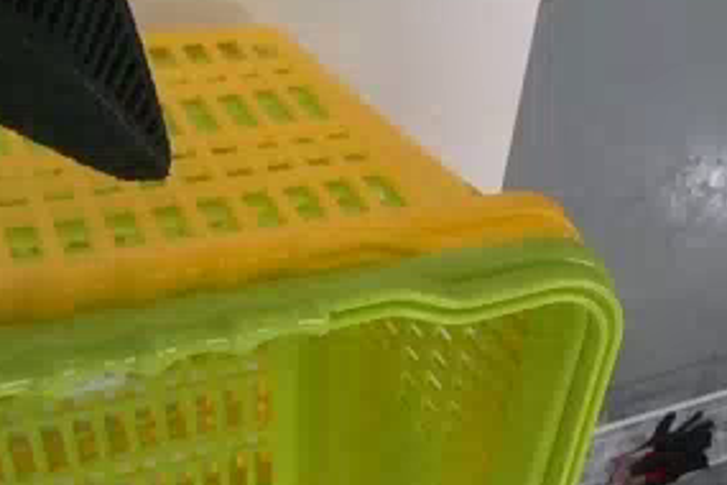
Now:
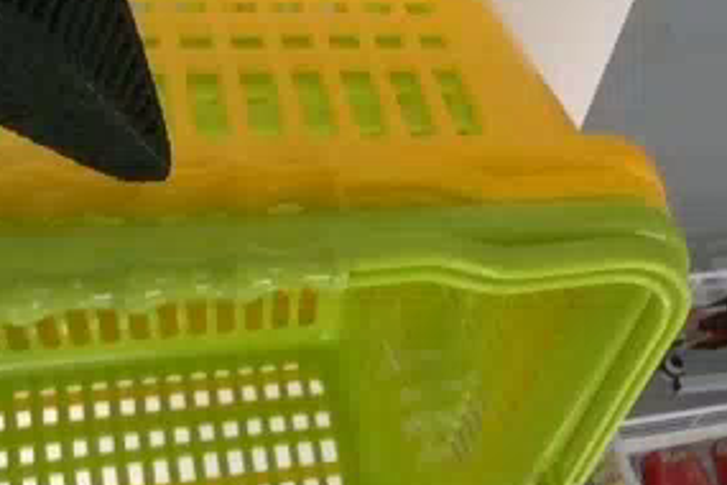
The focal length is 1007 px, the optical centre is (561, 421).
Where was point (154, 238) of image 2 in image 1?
[157, 312]
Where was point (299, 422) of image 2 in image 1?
out of view
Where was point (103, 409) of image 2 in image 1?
out of view
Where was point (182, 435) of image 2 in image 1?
out of view
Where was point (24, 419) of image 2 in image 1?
out of view
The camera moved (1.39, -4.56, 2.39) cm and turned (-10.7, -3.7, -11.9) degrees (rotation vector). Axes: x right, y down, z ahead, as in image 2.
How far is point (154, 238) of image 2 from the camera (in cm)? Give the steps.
Same point in image 1: (157, 312)
Lens distortion: small
With the camera's turn undone = (157, 312) rotated by (10.7, 3.7, 11.9) degrees = (265, 44)
Disparity in y = 44 − 238 = -194 px
Pixels from centre = 44 − 421 = -377 px
Depth = (focal length × move down − pixels from centre × move ahead) / disparity = (1007 × (-4.56) − (-377) × 2.39) / (-194) = (-4591.92 − (-901.03)) / (-194) = -3690.89 / (-194) = 19.0 cm
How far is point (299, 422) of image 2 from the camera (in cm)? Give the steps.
Same point in image 1: out of view, so can't triangulate
Estimated depth ≈ 53.8 cm
